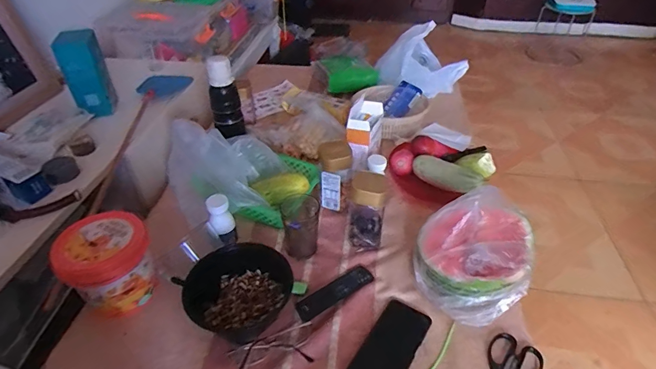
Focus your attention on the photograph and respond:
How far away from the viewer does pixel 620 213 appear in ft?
4.905

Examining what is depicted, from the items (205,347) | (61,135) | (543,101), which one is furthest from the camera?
(543,101)

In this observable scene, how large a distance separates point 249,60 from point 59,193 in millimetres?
987

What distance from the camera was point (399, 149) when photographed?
3.089 ft

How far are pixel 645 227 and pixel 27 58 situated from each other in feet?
6.488

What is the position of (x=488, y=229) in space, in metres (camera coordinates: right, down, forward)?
(0.262, 0.073, 0.656)

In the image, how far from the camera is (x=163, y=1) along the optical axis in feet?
4.539

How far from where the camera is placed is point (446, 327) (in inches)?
25.62

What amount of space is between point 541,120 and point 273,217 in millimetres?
1702

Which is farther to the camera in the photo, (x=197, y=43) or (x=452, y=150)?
(x=197, y=43)

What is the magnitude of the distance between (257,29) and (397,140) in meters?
1.022

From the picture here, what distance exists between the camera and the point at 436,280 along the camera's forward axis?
627 millimetres

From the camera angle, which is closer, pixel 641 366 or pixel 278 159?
pixel 278 159

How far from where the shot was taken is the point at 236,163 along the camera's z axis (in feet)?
2.859

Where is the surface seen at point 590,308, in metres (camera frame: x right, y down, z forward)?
(0.754, 0.357, 1.158)

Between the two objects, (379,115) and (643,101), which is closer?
(379,115)

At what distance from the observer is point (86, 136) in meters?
0.880

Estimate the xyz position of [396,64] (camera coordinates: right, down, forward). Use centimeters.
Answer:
(20.4, -35.9, 120.0)

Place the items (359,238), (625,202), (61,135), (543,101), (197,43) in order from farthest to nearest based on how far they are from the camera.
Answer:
(543,101) → (625,202) → (197,43) → (61,135) → (359,238)

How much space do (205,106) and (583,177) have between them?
5.021 ft

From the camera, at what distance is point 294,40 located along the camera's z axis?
2021 mm

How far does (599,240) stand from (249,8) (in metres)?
1.650

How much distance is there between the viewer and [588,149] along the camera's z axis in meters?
1.834
